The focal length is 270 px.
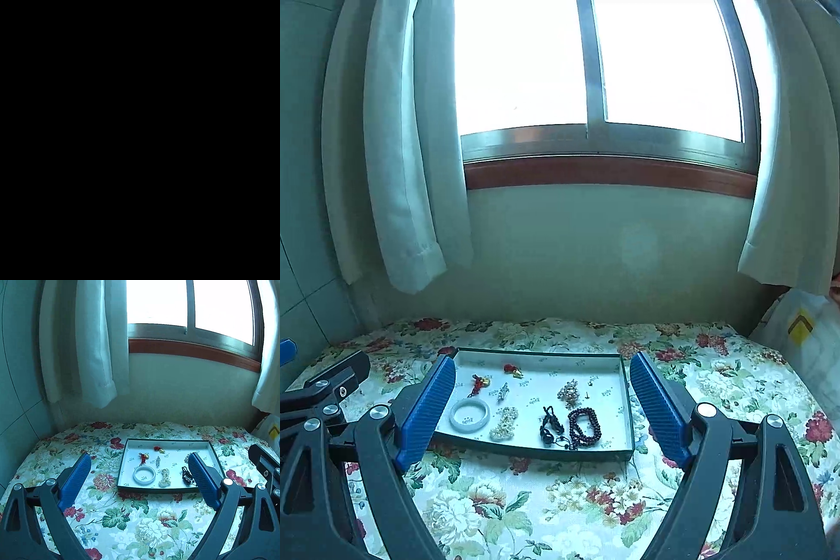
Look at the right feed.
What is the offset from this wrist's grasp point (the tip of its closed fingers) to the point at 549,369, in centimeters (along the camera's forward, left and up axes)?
(35.9, 1.3, -12.9)

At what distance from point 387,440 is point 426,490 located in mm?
317

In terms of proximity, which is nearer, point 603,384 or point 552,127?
point 603,384

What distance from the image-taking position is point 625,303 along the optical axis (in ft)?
2.334

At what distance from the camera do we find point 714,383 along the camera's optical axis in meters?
0.415

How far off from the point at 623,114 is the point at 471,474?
878 millimetres

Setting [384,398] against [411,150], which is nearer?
[384,398]

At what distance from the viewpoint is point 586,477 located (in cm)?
27.8

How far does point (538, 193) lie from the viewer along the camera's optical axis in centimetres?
61.7

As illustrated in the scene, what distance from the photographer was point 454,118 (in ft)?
1.559

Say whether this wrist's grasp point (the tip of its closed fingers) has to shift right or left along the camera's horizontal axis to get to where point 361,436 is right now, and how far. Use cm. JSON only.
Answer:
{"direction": "left", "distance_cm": 5.3}

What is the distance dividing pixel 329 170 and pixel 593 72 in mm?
755

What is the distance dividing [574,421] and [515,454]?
10.4 cm

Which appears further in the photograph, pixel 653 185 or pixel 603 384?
pixel 653 185

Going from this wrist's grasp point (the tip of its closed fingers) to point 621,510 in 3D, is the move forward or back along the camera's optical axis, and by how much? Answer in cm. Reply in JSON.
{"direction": "forward", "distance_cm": 9.9}

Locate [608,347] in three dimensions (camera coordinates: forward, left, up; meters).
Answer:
(0.570, -0.109, -0.148)

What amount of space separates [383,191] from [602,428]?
58.4 cm

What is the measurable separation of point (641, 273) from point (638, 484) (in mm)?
520

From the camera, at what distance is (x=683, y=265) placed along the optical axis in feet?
2.185

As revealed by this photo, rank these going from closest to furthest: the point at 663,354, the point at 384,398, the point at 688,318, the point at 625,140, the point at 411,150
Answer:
the point at 384,398 < the point at 411,150 < the point at 663,354 < the point at 625,140 < the point at 688,318

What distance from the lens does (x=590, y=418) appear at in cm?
36.7

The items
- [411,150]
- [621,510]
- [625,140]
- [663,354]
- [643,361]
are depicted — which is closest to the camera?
[643,361]

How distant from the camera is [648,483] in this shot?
25.9cm

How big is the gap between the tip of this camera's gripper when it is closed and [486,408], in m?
0.324

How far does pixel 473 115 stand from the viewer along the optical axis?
0.662 metres

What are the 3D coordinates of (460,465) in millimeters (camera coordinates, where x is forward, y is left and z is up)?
(285, 135, -263)

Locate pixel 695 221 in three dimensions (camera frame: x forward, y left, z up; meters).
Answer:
(0.622, -0.358, 0.155)
